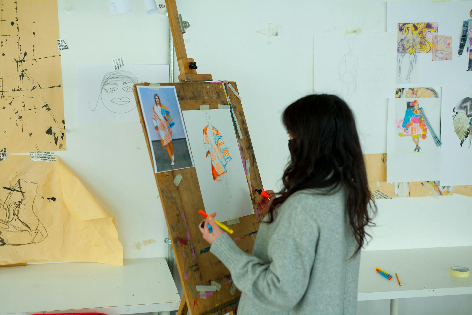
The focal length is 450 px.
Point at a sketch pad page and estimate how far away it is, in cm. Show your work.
Position in the image: (218, 163)
Opposite edges: (203, 111), (234, 217)
Size in pixels = sqrt((234 - 203)^2 + (217 - 111)^2) = 110 px
Actual size: about 40.0 cm
Distance = focal length * actual size / size in pixels = 450 * 40.0 / 110 = 163.6 cm
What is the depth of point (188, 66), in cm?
166.5
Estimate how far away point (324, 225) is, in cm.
117.6
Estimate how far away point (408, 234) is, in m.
2.278
